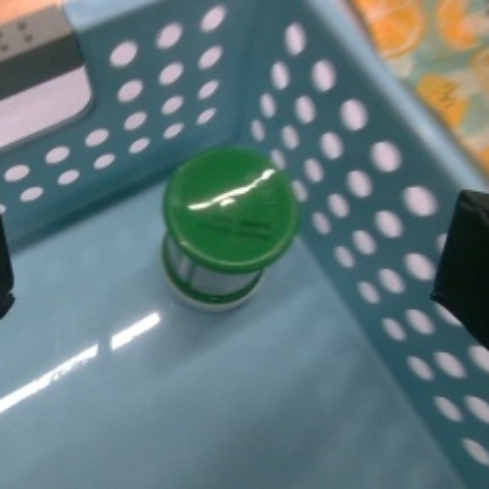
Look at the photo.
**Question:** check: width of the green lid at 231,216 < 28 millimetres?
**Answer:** no

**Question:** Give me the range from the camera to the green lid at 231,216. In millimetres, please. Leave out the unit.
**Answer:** 127

